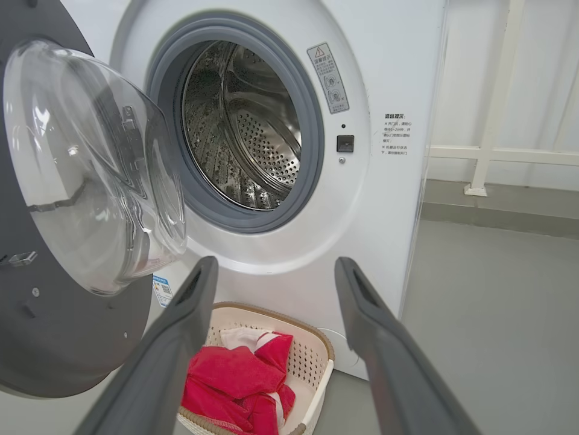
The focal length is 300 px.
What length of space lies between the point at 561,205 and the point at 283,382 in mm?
1168

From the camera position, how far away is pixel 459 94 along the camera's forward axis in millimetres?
1046

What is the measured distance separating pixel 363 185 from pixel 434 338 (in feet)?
1.54

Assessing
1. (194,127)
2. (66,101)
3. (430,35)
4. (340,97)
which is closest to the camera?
(66,101)

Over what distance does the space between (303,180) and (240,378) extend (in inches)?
12.89

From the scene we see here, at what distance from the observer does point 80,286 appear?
0.24m

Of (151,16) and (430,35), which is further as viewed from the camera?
(151,16)

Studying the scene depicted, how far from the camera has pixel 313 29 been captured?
0.35 meters

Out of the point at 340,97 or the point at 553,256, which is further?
the point at 553,256

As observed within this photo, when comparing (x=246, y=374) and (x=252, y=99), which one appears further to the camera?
(x=252, y=99)

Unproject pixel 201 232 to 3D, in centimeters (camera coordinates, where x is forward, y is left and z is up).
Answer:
(59.6, 18.1, -3.2)

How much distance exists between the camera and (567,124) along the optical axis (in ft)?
3.21

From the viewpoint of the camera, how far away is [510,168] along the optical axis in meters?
1.14

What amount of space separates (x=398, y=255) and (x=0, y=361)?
42.7cm

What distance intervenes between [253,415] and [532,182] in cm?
126.5

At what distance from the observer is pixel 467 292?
79.9 centimetres

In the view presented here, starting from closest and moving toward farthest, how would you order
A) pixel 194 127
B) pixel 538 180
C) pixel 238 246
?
pixel 238 246 < pixel 194 127 < pixel 538 180

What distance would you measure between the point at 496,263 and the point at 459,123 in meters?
0.51

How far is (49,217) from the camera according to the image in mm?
212

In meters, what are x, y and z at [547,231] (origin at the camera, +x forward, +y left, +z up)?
(1.091, -0.926, -0.048)

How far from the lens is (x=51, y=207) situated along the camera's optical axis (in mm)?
213

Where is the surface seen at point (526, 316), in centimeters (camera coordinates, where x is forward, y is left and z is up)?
(71.1, -55.6, -23.3)

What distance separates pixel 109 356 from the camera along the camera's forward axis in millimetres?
269
